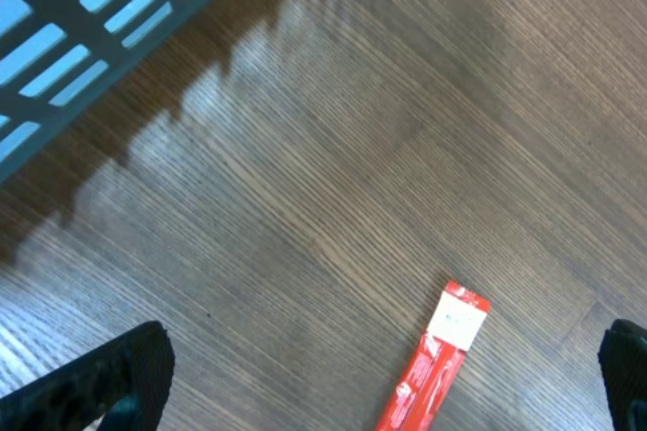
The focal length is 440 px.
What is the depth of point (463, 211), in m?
0.266
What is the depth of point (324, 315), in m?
0.245
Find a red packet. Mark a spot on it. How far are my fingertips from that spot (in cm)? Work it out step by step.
Where the fingertips would meet: at (384, 345), depth ~ 9.5 cm
Red packet: at (460, 312), depth ~ 25.5 cm
Forward = object depth - fingertip depth = 25.5 - 9.5 = 16.0 cm
Right of the fingertips ~ 4.3 cm
Down from the fingertips ~ 3.7 cm
Distance = sqrt(forward**2 + right**2 + down**2) = sqrt(16.0**2 + 4.3**2 + 3.7**2) = 17.0 cm
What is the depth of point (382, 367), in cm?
25.1
